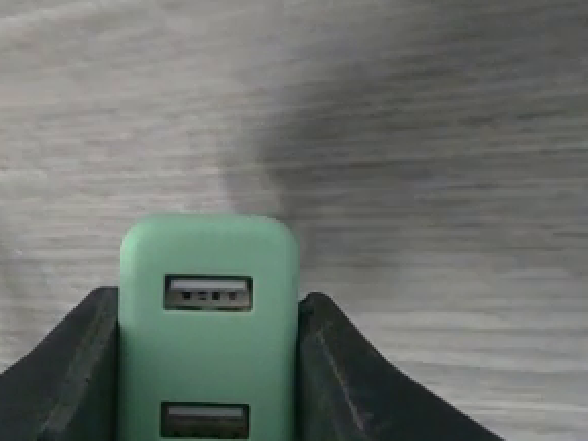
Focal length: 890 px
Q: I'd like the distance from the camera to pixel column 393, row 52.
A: around 6.0 in
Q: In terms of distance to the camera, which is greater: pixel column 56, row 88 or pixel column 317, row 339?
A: pixel column 56, row 88
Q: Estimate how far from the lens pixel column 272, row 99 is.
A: around 6.6 in
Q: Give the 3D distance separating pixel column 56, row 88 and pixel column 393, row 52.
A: around 3.1 in
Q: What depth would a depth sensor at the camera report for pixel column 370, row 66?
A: around 6.1 in
